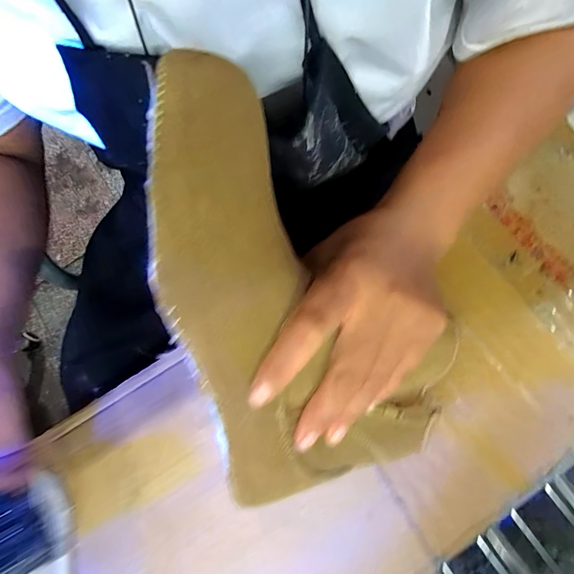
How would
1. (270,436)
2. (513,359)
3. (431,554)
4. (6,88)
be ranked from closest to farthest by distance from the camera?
(270,436)
(6,88)
(431,554)
(513,359)

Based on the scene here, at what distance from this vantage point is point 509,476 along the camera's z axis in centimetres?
24.7

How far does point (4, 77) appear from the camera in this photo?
0.645 ft

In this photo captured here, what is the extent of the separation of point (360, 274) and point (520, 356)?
191mm

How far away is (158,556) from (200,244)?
0.260 m

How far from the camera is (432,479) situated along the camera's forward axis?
9.94 inches

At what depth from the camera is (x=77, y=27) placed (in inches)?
6.86

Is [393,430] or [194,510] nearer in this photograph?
[393,430]

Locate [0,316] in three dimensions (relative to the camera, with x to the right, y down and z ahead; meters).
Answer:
(-0.185, 0.019, 0.216)

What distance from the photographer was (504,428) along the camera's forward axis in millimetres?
254

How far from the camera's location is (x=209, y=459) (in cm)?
26.3

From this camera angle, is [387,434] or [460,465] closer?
[387,434]

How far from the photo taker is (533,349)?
26.8 centimetres

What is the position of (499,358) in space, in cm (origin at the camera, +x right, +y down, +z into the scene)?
(17.1, 5.7, 26.8)

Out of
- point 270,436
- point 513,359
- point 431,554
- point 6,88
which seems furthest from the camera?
point 513,359

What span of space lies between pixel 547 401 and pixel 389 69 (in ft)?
0.870

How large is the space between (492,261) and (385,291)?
181mm

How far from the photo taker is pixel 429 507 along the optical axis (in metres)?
0.248

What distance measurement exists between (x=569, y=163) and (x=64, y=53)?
1.319 feet

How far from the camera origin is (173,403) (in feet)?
0.907

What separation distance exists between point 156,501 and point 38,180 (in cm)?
30.8

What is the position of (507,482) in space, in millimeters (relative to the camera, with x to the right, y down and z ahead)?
(162, 144, 246)

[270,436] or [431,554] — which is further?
[431,554]
